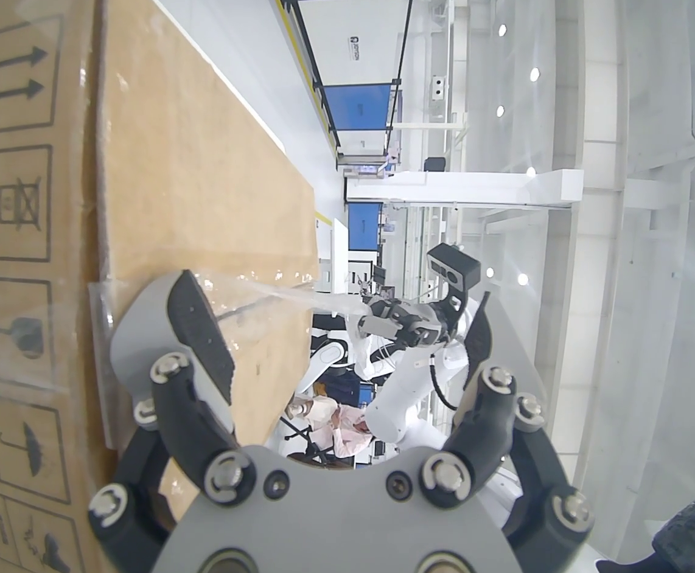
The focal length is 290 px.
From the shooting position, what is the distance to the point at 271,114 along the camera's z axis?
2328 millimetres

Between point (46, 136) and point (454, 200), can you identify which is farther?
point (454, 200)

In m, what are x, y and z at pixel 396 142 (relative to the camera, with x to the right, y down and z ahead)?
(1.023, -3.018, 5.993)

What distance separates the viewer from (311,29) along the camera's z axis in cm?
269.5

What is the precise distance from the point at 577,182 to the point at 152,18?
557.3 cm

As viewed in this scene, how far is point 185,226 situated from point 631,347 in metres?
5.614

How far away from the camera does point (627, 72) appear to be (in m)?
3.731

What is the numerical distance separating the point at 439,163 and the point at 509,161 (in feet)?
4.454

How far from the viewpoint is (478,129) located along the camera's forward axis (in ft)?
18.373

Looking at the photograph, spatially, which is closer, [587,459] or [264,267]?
[264,267]

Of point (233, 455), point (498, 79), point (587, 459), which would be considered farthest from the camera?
point (498, 79)

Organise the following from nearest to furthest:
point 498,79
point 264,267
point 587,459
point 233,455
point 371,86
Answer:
point 233,455 < point 264,267 < point 371,86 < point 587,459 < point 498,79

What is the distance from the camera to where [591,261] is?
4.294m

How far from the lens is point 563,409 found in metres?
4.550

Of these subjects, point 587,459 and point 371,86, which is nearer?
point 371,86

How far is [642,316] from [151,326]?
5537mm

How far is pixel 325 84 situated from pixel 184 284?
171.71 inches

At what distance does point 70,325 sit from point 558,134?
6025 millimetres

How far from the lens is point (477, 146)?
5695 mm

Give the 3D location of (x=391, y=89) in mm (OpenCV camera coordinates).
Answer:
(565, -2565, 3685)

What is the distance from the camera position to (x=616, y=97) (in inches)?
151.42

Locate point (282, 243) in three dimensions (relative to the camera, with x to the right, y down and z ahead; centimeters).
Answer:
(-5.4, -3.6, 24.2)

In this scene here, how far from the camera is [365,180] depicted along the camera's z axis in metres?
6.523
